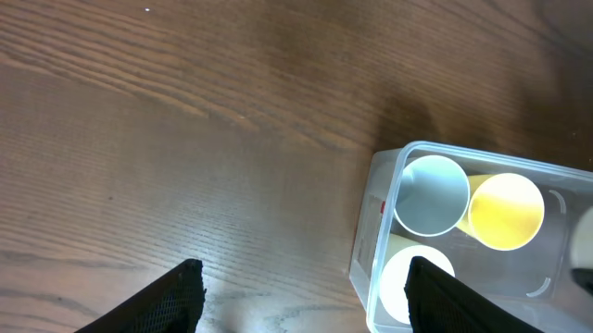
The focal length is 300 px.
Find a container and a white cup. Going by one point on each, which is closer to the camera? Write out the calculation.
Container: at (520, 277), depth ≈ 40.2 cm
White cup: at (433, 195), depth ≈ 32.4 cm
Comparison: 32.4 < 40.2
Answer: white cup
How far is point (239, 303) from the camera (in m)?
0.35
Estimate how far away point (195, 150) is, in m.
0.33
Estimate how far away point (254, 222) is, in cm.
34.8
